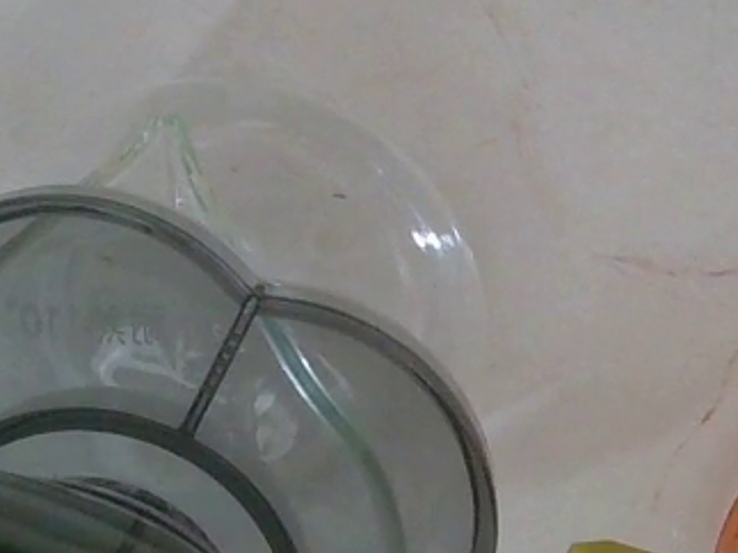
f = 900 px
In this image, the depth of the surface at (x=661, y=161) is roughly 0.204 m.
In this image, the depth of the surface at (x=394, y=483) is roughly 0.100 m.
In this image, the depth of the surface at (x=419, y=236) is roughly 0.208 m.
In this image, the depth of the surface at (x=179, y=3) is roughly 0.196 m.
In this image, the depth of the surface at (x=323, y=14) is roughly 0.197 m.
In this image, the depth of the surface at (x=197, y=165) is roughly 0.205 m.
